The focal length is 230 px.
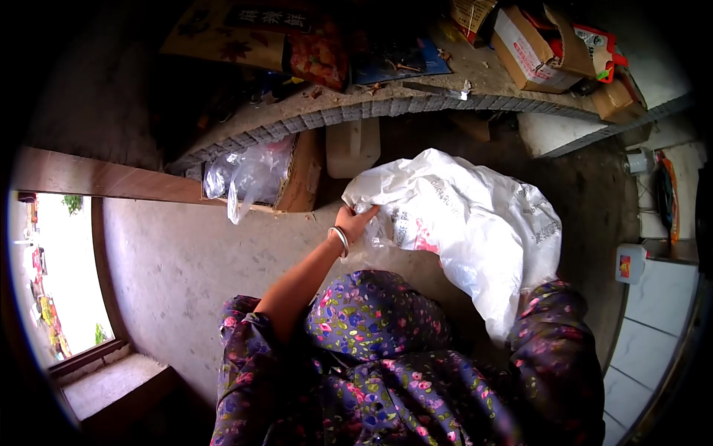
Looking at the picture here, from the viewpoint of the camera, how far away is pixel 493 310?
0.923 ft

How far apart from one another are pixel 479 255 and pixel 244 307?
429 mm

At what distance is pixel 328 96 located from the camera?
0.768 ft

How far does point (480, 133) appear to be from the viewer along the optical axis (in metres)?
0.62

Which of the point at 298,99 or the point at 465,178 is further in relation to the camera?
the point at 465,178

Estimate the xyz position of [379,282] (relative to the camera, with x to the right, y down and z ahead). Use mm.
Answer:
(19, 81, 298)

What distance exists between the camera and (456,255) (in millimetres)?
375

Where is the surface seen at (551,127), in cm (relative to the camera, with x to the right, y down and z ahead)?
(61.4, -30.8, 51.5)

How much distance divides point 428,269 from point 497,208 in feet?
1.29

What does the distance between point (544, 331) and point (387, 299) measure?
0.707 ft

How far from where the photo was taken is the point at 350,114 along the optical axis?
0.854ft

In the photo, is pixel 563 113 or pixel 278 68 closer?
pixel 278 68

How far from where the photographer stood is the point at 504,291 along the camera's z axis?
27.6 cm

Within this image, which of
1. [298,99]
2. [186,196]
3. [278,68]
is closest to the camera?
[278,68]

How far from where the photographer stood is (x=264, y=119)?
9.18 inches

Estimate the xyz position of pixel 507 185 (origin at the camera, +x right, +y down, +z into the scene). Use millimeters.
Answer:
(248, -62, 339)

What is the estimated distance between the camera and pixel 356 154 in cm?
45.9

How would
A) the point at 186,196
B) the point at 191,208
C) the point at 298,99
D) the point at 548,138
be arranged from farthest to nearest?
the point at 191,208, the point at 548,138, the point at 186,196, the point at 298,99

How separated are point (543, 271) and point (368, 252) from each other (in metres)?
0.34

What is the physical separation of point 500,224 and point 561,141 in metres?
0.52

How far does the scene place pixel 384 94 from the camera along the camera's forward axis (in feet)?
0.76

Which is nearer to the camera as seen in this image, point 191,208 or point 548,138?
point 548,138

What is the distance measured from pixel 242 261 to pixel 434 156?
68.9cm
